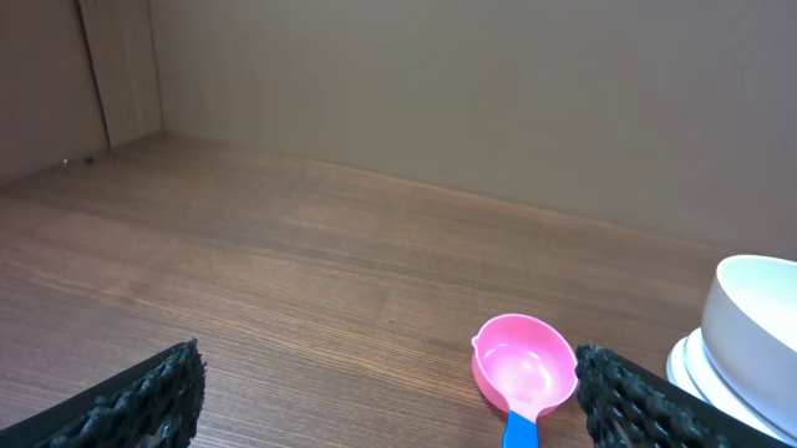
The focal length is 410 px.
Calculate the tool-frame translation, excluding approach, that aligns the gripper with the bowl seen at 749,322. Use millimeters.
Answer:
223 to the right, then 96 down
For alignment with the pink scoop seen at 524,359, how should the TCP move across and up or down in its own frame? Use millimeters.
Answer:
100 to the right, then 163 down
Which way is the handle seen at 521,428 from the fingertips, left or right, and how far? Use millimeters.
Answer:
76 to the right
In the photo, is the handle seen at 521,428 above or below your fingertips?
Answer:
below
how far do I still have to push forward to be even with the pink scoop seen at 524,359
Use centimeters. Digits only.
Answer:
16.9
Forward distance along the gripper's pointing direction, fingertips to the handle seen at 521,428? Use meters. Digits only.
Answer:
0.097
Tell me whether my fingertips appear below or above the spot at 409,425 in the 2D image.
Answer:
above
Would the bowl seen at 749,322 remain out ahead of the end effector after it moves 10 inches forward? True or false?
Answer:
false
